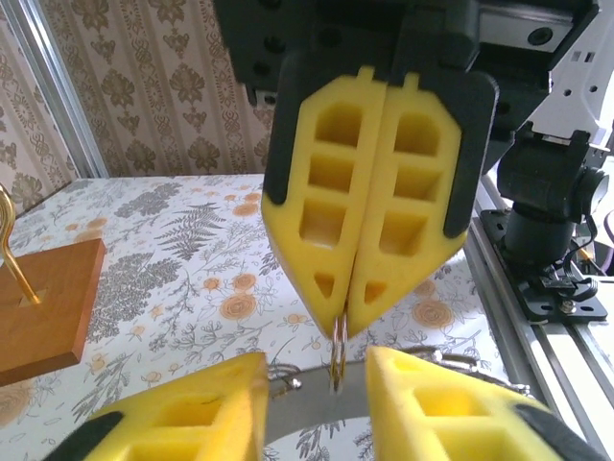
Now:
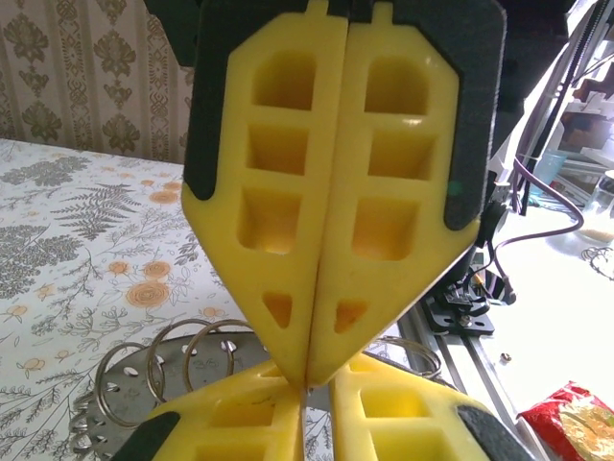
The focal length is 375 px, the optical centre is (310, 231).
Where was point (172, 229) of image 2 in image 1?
[254, 240]
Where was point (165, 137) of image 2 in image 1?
[241, 150]
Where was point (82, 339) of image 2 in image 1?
[187, 353]
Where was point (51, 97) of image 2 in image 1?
[144, 134]
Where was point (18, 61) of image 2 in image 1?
[115, 109]
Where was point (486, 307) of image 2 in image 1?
[593, 290]
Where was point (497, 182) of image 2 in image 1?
[592, 144]
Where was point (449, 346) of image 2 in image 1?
[549, 336]
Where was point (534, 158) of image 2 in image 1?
out of view
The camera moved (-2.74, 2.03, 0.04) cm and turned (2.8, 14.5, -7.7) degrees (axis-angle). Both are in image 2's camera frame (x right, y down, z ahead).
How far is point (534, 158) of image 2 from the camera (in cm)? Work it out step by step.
In image 1: out of view, so can't triangulate
Estimated depth ~ 68.3 cm
